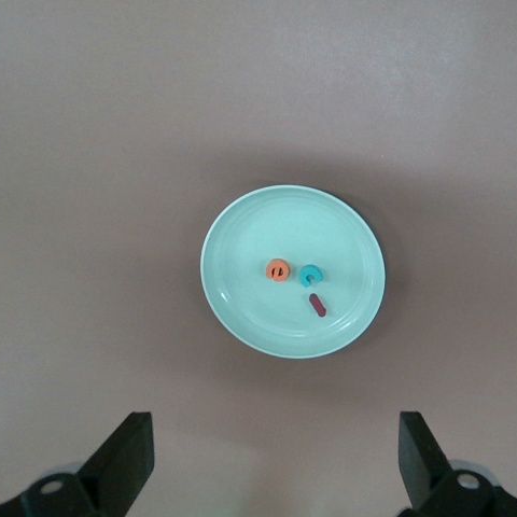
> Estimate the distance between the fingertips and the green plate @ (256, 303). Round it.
0.32 m
